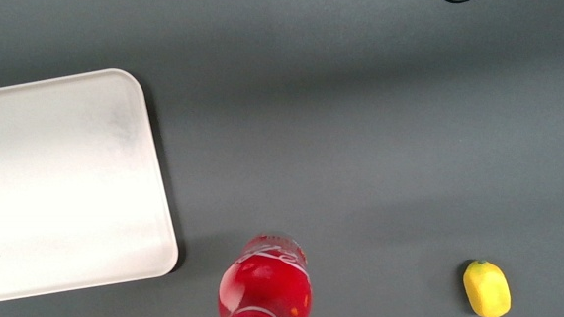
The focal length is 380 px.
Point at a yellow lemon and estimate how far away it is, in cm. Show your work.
Pixel: (487, 290)
Edge pixels: (466, 296), (506, 282)
Apparent size = sqrt((506 - 466)**2 + (296 - 282)**2) = 42 px
Physical size ~ 5.1 cm
Distance = focal length * physical size / apparent size = 380 * 5.1 / 42 = 46.1 cm
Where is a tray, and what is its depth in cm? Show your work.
Pixel: (50, 186)
Edge pixels: (34, 83), (66, 290)
Apparent size = sqrt((66 - 34)**2 + (290 - 83)**2) = 209 px
Physical size ~ 26.8 cm
Distance = focal length * physical size / apparent size = 380 * 26.8 / 209 = 48.7 cm
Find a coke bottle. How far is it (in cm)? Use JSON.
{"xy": [260, 310], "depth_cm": 14.2}
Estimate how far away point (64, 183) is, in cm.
48.3
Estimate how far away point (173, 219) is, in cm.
49.5
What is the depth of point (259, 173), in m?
0.484
